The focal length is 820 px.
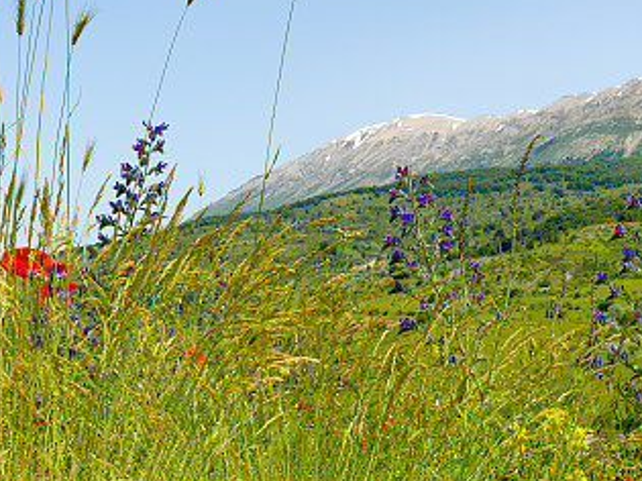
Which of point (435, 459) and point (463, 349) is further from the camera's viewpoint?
point (463, 349)

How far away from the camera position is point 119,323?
261cm

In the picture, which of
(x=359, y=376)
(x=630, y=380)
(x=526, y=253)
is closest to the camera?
(x=359, y=376)

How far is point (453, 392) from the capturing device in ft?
9.45

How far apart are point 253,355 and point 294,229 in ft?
2.01

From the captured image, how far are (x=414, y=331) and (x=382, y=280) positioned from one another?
0.31m

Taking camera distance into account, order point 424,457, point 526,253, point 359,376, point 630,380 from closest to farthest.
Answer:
point 424,457
point 359,376
point 526,253
point 630,380

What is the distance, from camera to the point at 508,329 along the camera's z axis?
3.59 metres

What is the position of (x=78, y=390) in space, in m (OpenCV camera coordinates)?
(-0.72, 0.45, 2.63)

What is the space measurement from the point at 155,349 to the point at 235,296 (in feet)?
1.12

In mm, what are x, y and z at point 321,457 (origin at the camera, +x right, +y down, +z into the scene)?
(13, 660, 2553)

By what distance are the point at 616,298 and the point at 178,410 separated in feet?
10.7

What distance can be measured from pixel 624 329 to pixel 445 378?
2.27 m

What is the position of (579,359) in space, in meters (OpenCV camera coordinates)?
(1.39, 0.64, 4.24)

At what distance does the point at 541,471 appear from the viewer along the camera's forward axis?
2.91 meters

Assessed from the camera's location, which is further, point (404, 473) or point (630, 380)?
point (630, 380)

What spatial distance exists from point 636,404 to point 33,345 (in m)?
3.40

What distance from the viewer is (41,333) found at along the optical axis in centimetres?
271

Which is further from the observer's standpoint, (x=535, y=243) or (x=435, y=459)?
(x=535, y=243)

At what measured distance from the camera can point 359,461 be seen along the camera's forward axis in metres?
2.53

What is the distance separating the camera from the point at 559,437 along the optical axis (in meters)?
2.95

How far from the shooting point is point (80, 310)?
3.84 m

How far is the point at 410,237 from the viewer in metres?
5.20
